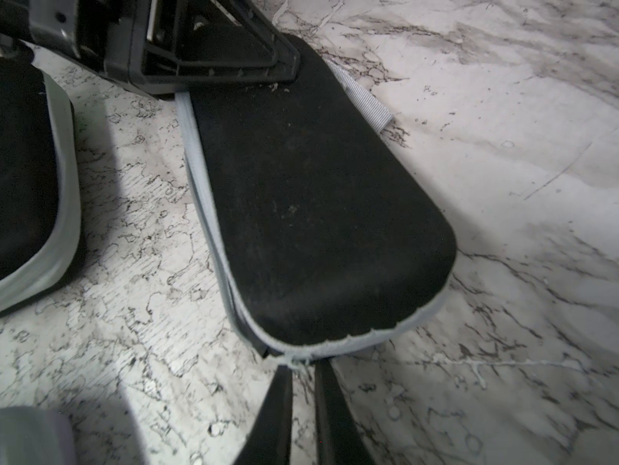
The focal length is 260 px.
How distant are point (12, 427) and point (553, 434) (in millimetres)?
200

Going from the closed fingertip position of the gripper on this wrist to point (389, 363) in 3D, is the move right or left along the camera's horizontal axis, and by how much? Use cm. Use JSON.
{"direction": "right", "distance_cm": 3.6}

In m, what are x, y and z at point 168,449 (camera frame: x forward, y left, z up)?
(0.113, 0.061, -0.087)

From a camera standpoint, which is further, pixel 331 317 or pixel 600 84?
pixel 600 84

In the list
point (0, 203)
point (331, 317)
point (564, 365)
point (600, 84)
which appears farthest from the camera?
point (600, 84)

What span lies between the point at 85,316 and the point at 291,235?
13.3 cm

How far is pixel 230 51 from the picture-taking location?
12.9cm

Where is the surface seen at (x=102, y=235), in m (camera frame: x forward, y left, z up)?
(0.164, 0.133, -0.002)

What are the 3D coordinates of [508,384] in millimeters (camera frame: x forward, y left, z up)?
(107, -79, -56)

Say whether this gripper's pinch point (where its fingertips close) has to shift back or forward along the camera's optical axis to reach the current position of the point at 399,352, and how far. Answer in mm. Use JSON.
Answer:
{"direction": "forward", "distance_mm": 20}

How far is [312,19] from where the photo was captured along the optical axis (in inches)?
9.11

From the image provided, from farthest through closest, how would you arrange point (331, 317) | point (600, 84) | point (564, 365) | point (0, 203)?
1. point (600, 84)
2. point (0, 203)
3. point (564, 365)
4. point (331, 317)

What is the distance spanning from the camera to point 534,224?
0.431ft

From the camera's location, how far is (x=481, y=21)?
0.20 metres

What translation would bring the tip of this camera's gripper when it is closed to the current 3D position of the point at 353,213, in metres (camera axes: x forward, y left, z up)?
(0.007, -0.019, 0.055)

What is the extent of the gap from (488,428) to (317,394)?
0.231ft

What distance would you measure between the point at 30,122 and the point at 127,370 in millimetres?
156

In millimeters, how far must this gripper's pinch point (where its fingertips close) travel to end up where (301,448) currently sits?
35

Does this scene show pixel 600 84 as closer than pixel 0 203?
No

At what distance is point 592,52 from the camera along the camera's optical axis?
0.17 m

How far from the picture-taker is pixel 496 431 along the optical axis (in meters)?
0.10

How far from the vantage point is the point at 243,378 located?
12.0cm

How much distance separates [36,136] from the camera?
0.15m

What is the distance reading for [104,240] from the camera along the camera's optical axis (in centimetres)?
16.2

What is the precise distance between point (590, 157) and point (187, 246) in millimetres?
228

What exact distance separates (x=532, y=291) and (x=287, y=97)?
0.14 metres

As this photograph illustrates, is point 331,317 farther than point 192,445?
No
